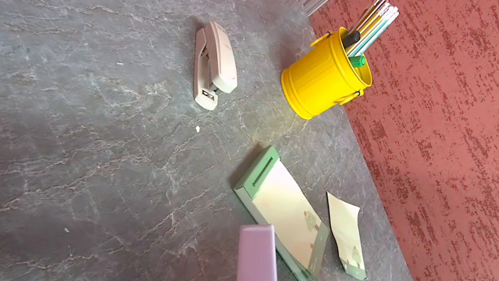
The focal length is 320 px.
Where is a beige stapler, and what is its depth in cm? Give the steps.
Position in the image: (215, 61)
Edge pixels: (215, 22), (215, 108)
Apparent span = 108 - 22 = 86 px
True span: about 9.9 cm
Depth = focal length * true span / apparent span = 320 * 9.9 / 86 = 36.8 cm
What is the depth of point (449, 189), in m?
0.669
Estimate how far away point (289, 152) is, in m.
0.489
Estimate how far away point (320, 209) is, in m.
0.496
